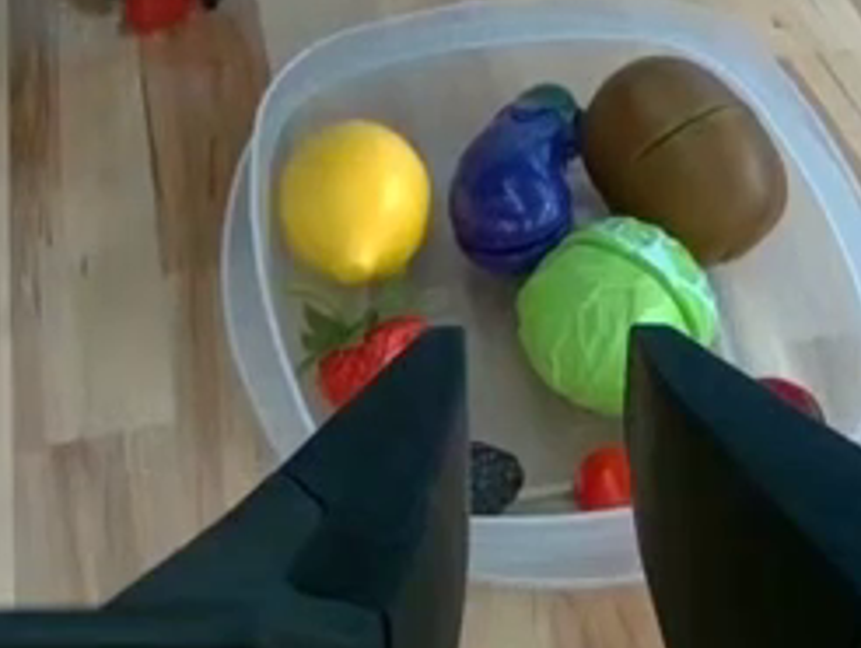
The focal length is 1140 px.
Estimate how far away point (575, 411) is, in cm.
32.1
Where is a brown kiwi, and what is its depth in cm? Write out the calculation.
Pixel: (684, 155)
Edges: (591, 100), (782, 211)
Size in the image = √((782 − 591)² + (211 − 100)²) = 221 px
True size ≈ 6.3 cm
Depth = focal length × true size ÷ size in the image = 1140 × 6.3 ÷ 221 = 32.5 cm
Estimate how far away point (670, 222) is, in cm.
31.9
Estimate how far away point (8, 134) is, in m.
0.37
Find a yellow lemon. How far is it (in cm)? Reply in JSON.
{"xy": [358, 201], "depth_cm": 31.1}
